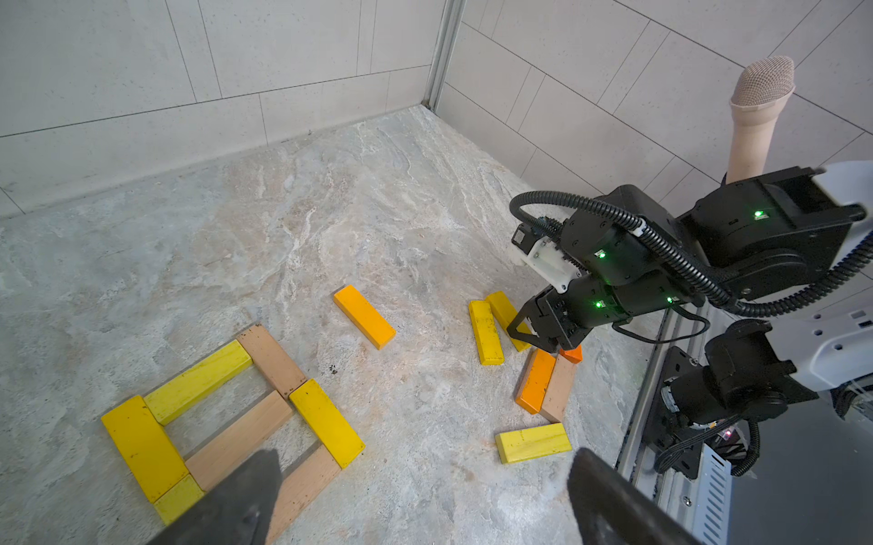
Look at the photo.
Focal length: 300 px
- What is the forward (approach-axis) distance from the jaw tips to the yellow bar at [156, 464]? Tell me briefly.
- 4.2 in or so.
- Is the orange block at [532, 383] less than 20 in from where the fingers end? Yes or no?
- yes
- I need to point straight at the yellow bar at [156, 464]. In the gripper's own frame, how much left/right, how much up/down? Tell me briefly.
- Move 9.0 in left and 6.2 in down.
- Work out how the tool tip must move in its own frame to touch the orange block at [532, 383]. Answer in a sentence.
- It's 5.6 in right, 7.9 in down and 9.4 in forward in the gripper's frame.
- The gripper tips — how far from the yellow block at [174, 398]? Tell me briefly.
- The gap is 12.3 in.
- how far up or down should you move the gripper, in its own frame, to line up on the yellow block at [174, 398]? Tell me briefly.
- You'd move 5.3 in down.
